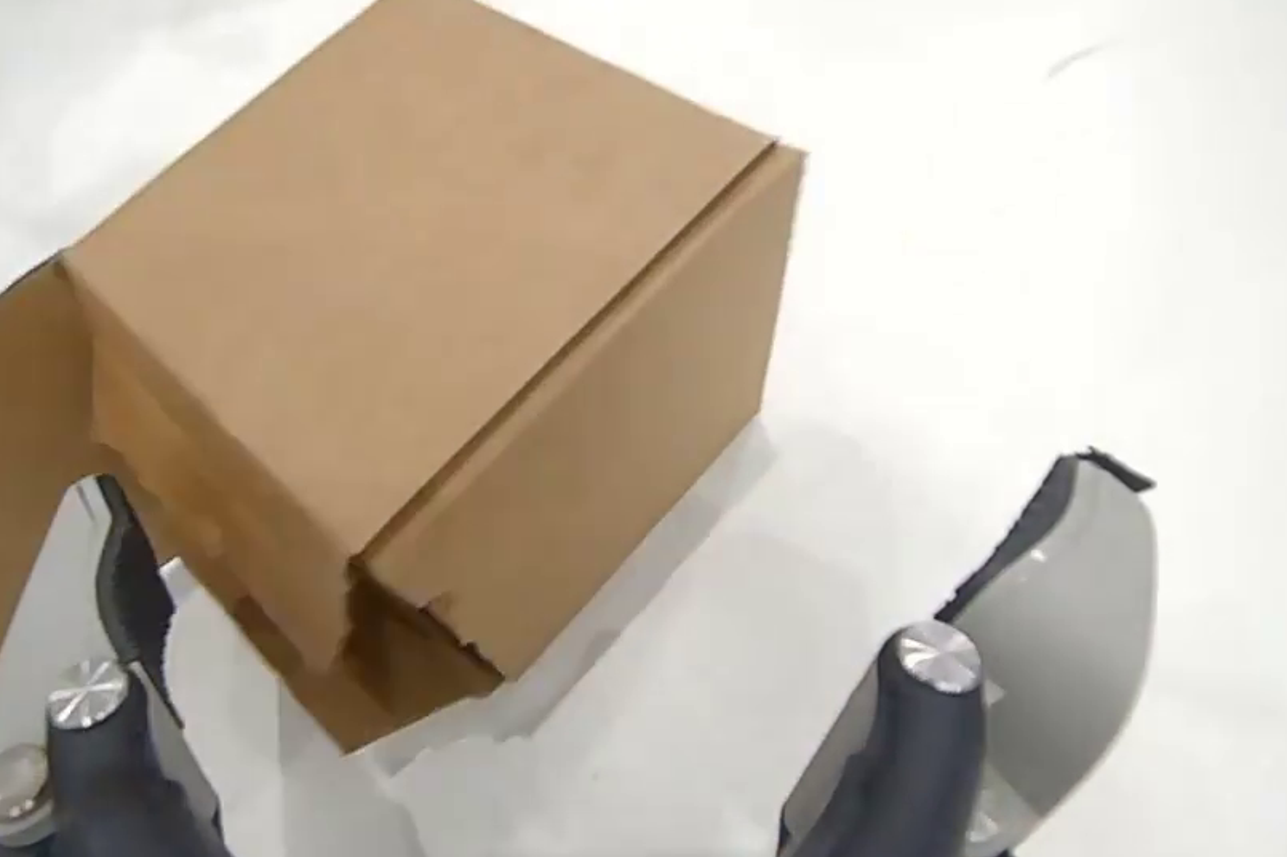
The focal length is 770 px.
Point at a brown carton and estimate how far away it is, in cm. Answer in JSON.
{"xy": [437, 322], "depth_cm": 10.1}
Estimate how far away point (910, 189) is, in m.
0.191
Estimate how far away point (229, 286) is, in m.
0.107
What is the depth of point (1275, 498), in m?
0.141
